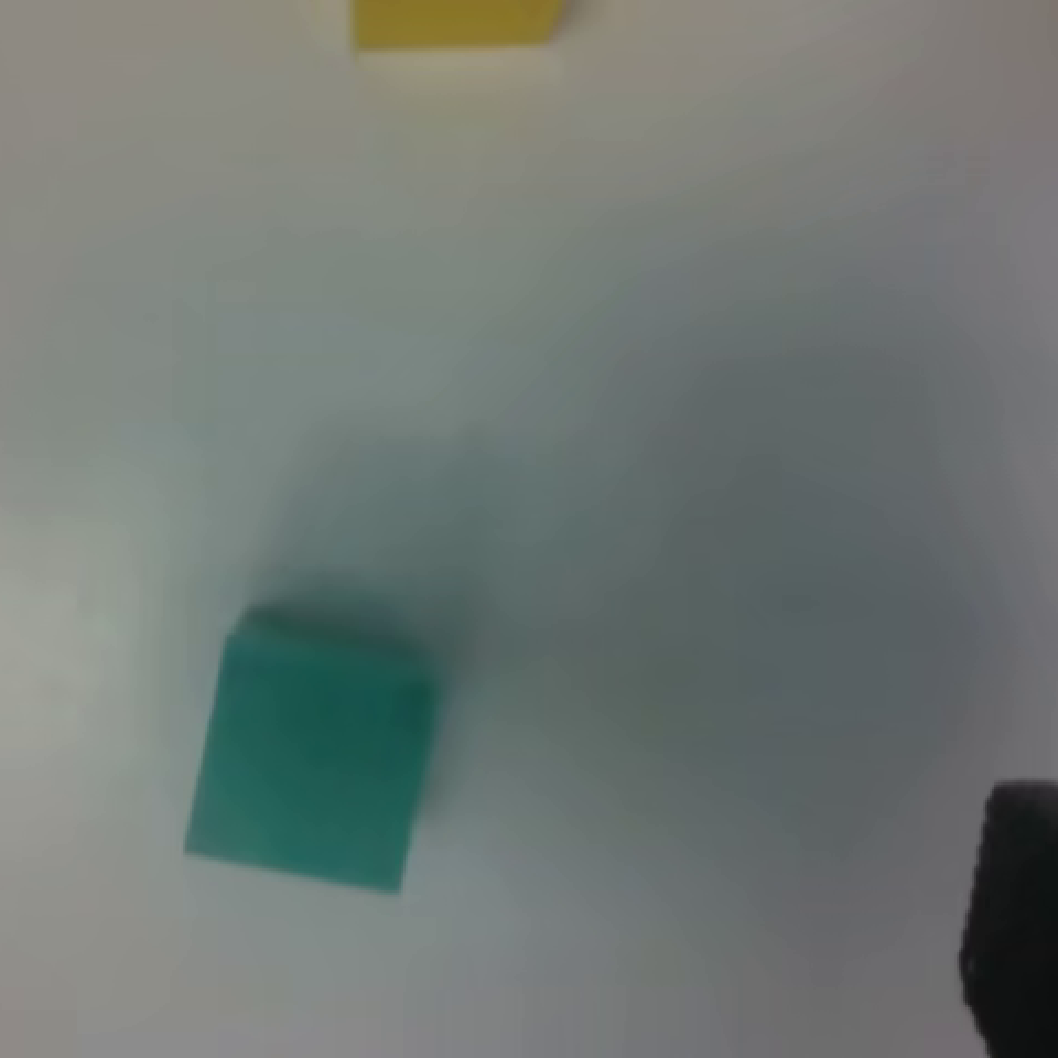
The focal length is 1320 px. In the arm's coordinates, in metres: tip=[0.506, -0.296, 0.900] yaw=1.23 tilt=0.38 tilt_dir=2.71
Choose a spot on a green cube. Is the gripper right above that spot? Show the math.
Green cube: at (314, 752)
Where the gripper would land: (356, 700)
Gap right in the image ≈ -0.008 m
Gap up in the image ≈ -0.009 m
Image right, in the arm's axes = (cos(yaw), sin(yaw)) = (cos(1.23), sin(1.23)) = (0.334, 0.942)
Image up, in the arm's axes = (-sin(yaw), cos(yaw)) = (-0.942, 0.334)
Move = gap right × image right + gap up × image up = -0.008 × (0.334, 0.942) + (-0.009) × (-0.942, 0.334) = (0.006, -0.011) m
New position = tip + move = (0.506, -0.296) + (0.006, -0.011) = (0.512, -0.307) m
Length of the move = √(0.006² + (-0.011)²) = 0.013 m
Lined up (within 0.02 m)? 0.013 < 0.02, so yes
